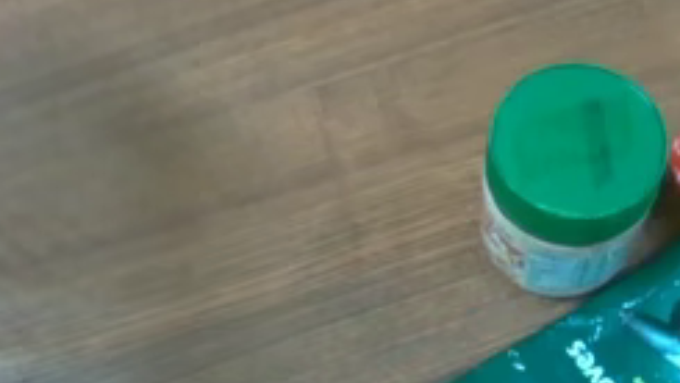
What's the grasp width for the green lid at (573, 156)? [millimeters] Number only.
63
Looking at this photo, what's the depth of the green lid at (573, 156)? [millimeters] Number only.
324
